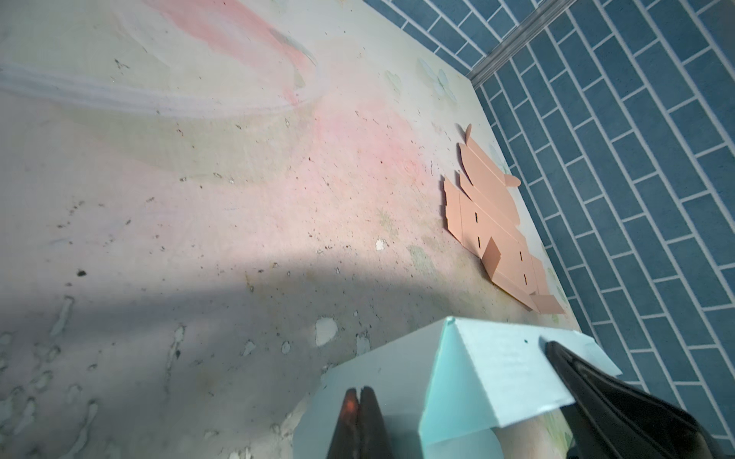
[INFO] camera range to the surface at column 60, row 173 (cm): 13.2
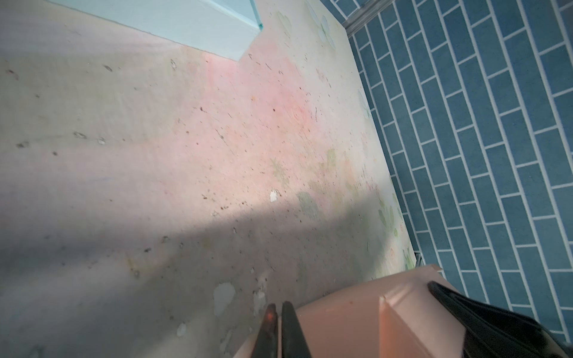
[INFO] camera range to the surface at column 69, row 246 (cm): 9.9
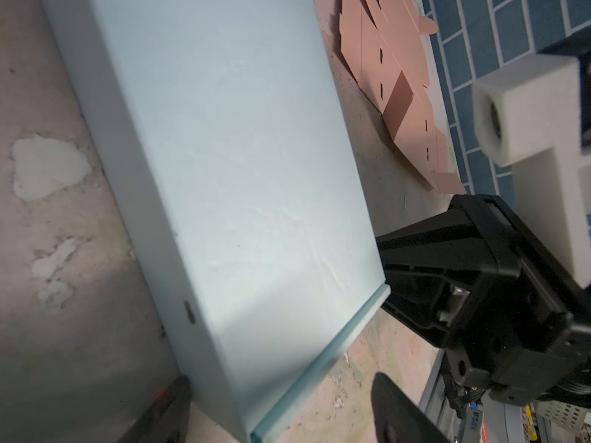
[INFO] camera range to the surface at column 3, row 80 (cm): 7.3
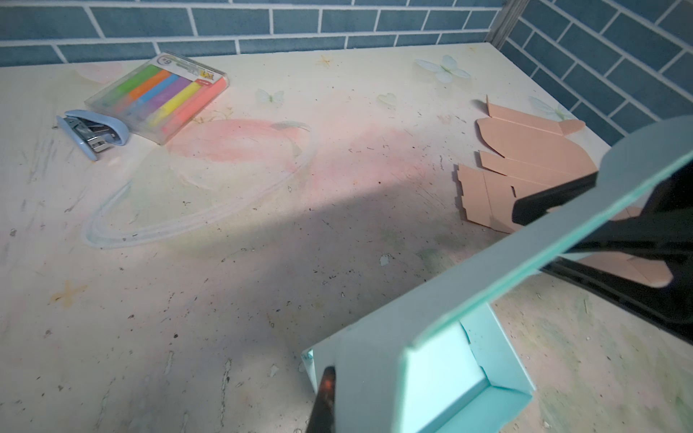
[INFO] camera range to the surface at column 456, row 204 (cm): 32.8
